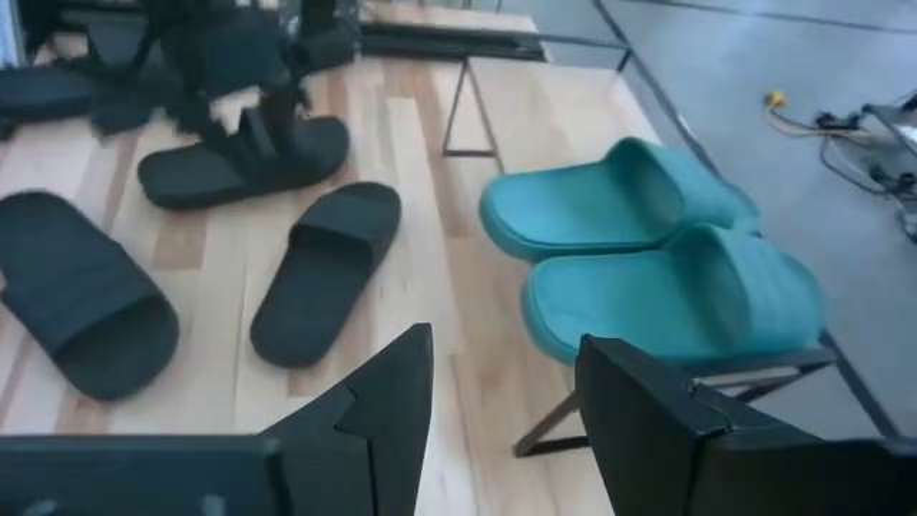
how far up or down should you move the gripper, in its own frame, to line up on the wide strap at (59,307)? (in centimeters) The TCP, moving up or down in the gripper's own frame to center on the wide strap at (59,307), needs to go 11.1 cm down.
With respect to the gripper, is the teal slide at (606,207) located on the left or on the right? The side of the gripper that the teal slide at (606,207) is on is the right.
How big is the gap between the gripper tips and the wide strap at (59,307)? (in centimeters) The wide strap at (59,307) is located 42.5 cm from the end effector's fingertips.
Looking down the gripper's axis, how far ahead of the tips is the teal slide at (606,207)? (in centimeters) Depth-wise, along the approach, the teal slide at (606,207) lies in front of the fingers by 29.1 cm.
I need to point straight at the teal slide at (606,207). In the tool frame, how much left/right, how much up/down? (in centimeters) Aligning the claw with the teal slide at (606,207) in the gripper's frame takes 11.4 cm right and 4.2 cm down.
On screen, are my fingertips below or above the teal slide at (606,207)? The fingertips appear below the teal slide at (606,207) in the photo.
